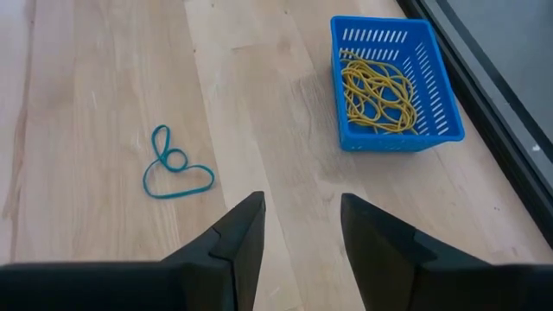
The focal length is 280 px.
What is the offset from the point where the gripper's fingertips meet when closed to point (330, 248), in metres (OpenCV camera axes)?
(0.039, 0.067, 0.153)

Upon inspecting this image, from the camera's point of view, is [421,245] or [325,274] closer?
[421,245]

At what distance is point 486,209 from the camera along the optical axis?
0.287 meters

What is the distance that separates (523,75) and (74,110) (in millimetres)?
1967

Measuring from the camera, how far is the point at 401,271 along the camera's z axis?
6.5 cm

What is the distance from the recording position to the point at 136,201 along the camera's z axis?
0.269 meters

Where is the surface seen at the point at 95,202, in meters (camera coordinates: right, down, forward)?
(-0.174, 0.044, 0.266)

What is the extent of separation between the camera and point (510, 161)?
0.296 metres

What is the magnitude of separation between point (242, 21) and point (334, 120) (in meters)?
0.188

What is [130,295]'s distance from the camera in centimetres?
3.5

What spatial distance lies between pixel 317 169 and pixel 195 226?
0.438 ft

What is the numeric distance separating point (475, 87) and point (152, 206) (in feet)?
1.265

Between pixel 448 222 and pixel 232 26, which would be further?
pixel 232 26

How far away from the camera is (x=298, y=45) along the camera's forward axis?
36.3cm

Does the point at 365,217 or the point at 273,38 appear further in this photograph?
the point at 273,38

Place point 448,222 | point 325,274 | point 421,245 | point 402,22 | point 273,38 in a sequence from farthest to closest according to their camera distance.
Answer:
point 273,38
point 402,22
point 448,222
point 325,274
point 421,245

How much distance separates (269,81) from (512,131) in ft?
0.908

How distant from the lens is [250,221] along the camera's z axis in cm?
7.8

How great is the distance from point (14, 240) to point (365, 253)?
31.3 centimetres

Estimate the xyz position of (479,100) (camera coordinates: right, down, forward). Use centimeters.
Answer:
(23.5, -6.5, 32.2)

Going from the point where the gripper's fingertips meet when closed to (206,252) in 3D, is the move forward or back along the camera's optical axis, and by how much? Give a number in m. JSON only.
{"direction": "back", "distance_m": 0.048}

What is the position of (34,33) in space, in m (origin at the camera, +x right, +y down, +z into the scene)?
(-0.302, -0.154, 0.345)

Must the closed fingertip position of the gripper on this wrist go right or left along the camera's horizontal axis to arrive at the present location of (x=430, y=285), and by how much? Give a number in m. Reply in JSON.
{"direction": "right", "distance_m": 0.020}

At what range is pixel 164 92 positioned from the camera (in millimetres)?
321

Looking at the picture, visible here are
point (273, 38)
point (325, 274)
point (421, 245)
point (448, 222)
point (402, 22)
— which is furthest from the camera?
point (273, 38)

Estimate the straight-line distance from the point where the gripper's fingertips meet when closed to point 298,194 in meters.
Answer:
0.174

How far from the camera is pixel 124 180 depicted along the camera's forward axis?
0.276 metres
